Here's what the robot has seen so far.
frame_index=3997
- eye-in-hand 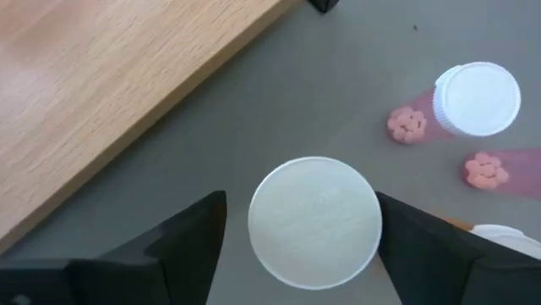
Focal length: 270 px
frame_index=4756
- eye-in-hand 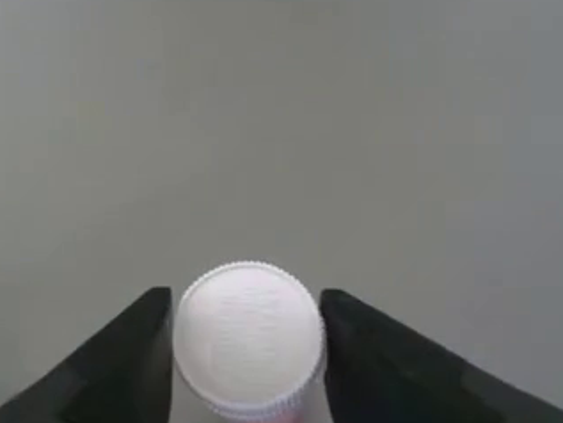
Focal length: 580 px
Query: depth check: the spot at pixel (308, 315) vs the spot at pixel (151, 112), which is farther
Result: the spot at pixel (151, 112)
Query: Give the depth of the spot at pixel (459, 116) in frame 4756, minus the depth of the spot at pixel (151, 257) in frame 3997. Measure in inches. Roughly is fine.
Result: 6 inches
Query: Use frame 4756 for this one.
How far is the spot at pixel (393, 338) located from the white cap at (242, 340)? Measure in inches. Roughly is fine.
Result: 1 inch
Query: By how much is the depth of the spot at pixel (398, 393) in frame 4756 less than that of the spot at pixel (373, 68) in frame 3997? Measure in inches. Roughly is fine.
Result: 4 inches
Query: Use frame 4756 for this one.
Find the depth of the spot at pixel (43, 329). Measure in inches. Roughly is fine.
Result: 7 inches
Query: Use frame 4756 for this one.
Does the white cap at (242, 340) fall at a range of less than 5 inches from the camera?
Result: yes
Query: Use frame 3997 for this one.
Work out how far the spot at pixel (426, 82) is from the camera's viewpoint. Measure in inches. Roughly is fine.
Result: 6 inches
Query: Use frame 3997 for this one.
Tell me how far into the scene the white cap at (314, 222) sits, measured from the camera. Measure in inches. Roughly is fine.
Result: 4 inches
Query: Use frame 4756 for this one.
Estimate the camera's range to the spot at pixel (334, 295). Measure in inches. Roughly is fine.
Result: 4 inches
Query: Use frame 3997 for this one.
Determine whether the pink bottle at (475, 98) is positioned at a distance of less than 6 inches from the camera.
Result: yes
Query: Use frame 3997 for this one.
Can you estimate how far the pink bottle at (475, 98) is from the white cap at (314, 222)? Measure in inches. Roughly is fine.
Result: 3 inches
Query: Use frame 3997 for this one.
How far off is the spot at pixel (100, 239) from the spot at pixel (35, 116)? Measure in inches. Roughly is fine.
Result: 3 inches
